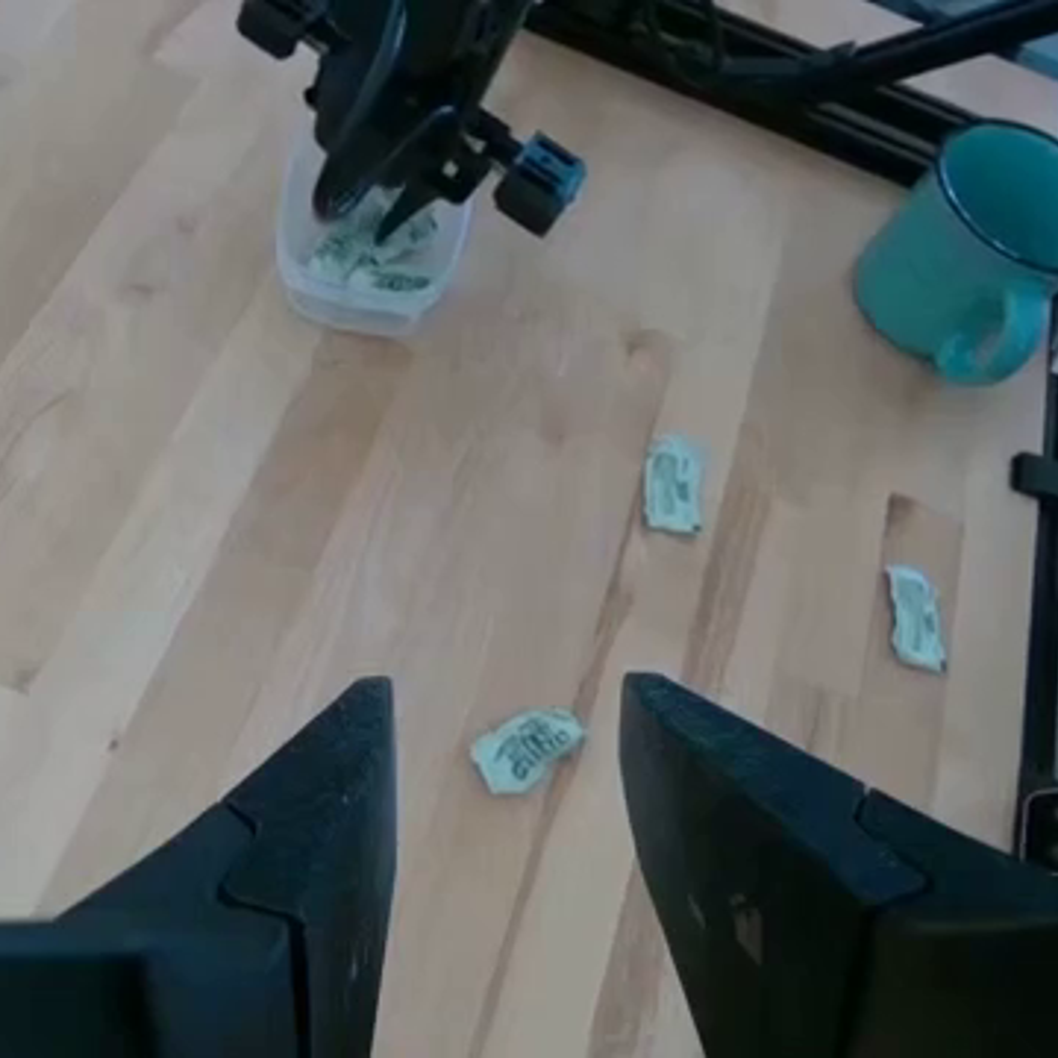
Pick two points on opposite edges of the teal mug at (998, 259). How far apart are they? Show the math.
True span ≈ 9.5 cm
Edges: (912, 192), (1051, 300)
Span in the image = sqrt((1051 - 912)^2 + (300 - 192)^2) = 176 px
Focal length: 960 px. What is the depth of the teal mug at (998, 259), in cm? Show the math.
Distance from the camera = focal length * true span / span in the image = 960 * 9.5 / 176 = 51.8 cm
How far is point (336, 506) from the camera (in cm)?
47.5
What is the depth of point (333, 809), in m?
0.07
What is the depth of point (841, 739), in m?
0.47
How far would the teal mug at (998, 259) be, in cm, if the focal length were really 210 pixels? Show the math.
Distance from the camera = focal length * true span / span in the image = 210 * 9.5 / 176 = 11.3 cm
